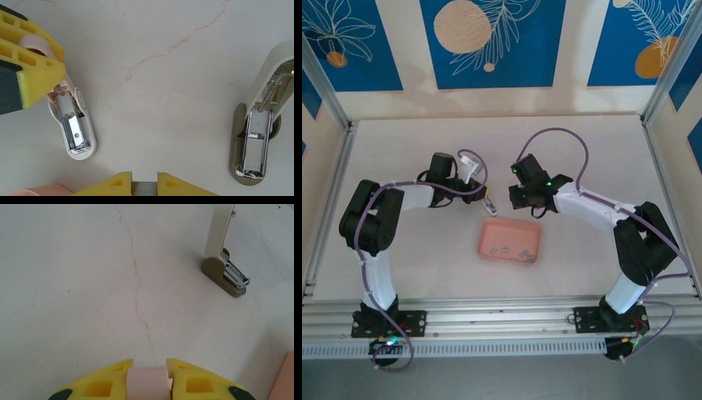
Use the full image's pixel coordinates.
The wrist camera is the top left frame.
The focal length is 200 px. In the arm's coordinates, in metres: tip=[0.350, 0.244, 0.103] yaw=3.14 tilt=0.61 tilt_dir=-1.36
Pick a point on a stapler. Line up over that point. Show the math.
Stapler: at (254, 143)
Spot straight below the gripper: (145, 183)
Error right in the picture ~ 0.075 m
Error up in the picture ~ 0.018 m
Picture right, in the arm's axes = (cos(yaw), sin(yaw)) = (cos(3.14), sin(3.14)) = (-1.000, 0.002)
Picture up, in the arm's axes = (-sin(yaw), cos(yaw)) = (-0.002, -1.000)
Move = error right * picture right + error up * picture up = 0.075 * (-1.000, 0.002) + 0.018 * (-0.002, -1.000) = (-0.075, -0.018) m
New position = tip + move = (0.350, 0.244) + (-0.075, -0.018) = (0.275, 0.226) m
Distance to move = sqrt((-0.075)**2 + (-0.018)**2) = 0.077 m
Lined up already (within 0.02 m)? 0.077 >= 0.02, so no
